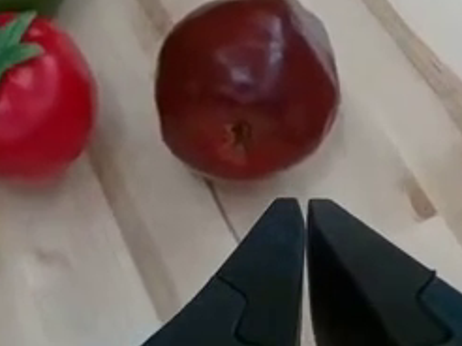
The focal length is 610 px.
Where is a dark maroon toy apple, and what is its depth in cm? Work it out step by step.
Pixel: (246, 62)
Edge pixels: (156, 102), (335, 69)
Span in the image = √((335 − 156)² + (102 − 69)²) = 182 px
Physical span ≈ 7.3 cm
Distance = focal length × physical span ÷ span in the image = 610 × 7.3 ÷ 182 = 24.5 cm
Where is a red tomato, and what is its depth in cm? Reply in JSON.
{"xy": [8, 130], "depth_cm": 22.8}
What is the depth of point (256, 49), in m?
0.227
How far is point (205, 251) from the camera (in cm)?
26.7
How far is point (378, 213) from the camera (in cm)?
27.6
